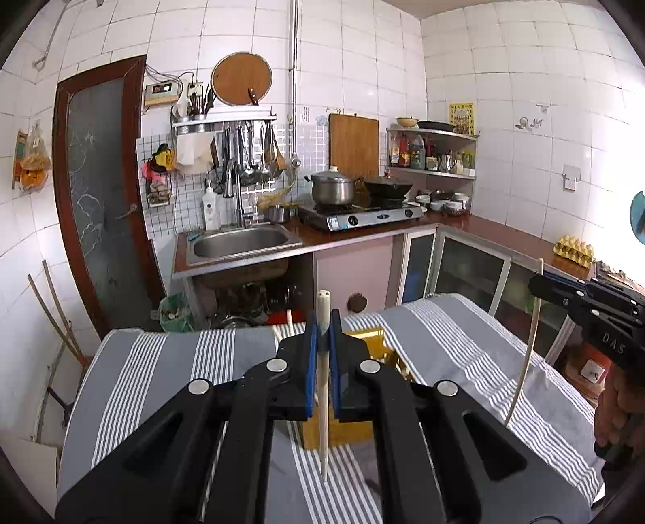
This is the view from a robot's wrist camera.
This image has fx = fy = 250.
Of the pair the spot at pixel x=289, y=426 and the spot at pixel x=301, y=287, the one farther out is the spot at pixel x=301, y=287.
Of the spot at pixel x=503, y=387 and the spot at pixel x=359, y=403, the camera is farther from the spot at pixel x=503, y=387.
The distance of the spot at pixel x=315, y=289 from the spot at pixel x=289, y=426 is about 88.0 centimeters.
Measured from the camera, the closer of the spot at pixel x=262, y=131 and the spot at pixel x=192, y=164 is the spot at pixel x=192, y=164.
The z-distance from the camera to the spot at pixel x=315, y=289 is 120.8 centimeters.
